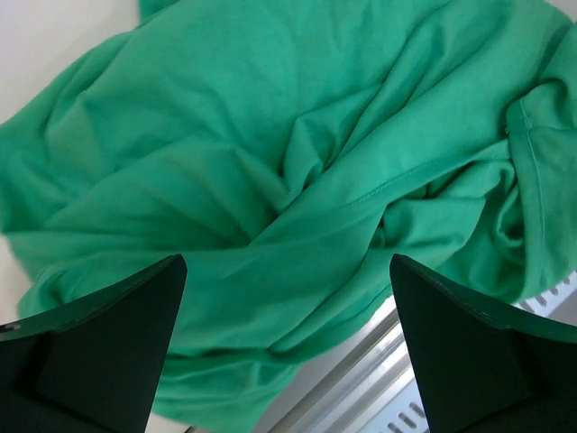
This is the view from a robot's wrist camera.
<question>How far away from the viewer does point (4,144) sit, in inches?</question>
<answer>7.6 inches</answer>
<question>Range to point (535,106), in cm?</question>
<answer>16.8 centimetres</answer>
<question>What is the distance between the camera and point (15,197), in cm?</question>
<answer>19.3 centimetres</answer>
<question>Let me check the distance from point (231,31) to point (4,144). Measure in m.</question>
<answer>0.141 metres</answer>
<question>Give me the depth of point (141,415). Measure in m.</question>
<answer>0.109 metres</answer>
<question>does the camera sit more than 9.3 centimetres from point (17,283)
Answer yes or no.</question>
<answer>Yes</answer>
